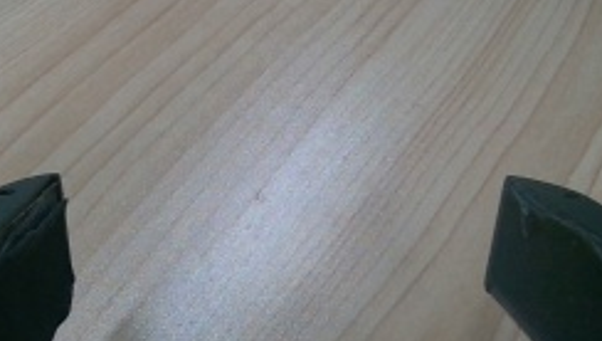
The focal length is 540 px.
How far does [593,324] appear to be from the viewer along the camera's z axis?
79mm

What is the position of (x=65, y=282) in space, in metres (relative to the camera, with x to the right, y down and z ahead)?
(-0.044, 0.021, 0.095)

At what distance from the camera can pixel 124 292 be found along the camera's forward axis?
0.407ft

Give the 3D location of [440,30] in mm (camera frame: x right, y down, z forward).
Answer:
(44, -45, 182)

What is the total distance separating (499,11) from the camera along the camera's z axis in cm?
18.9

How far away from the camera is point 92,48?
16.5cm

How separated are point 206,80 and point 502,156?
0.288ft

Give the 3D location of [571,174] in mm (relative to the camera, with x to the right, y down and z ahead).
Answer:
(74, 1, 155)

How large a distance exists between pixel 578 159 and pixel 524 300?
0.080m

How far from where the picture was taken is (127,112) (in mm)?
153

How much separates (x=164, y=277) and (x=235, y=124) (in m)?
0.050

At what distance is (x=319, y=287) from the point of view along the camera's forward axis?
0.426 feet

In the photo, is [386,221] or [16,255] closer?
[16,255]

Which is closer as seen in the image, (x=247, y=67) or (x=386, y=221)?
(x=386, y=221)

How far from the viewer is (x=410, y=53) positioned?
175 millimetres

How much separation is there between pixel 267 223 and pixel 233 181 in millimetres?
15

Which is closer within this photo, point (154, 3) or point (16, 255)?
point (16, 255)

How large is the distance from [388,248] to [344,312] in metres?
0.021

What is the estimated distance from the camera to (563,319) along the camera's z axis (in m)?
0.085

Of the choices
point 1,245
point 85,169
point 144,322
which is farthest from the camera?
point 85,169

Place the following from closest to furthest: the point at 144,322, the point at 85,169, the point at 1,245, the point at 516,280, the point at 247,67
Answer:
the point at 1,245, the point at 516,280, the point at 144,322, the point at 85,169, the point at 247,67

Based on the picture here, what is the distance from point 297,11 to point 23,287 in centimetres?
13.1

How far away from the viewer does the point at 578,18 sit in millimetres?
190
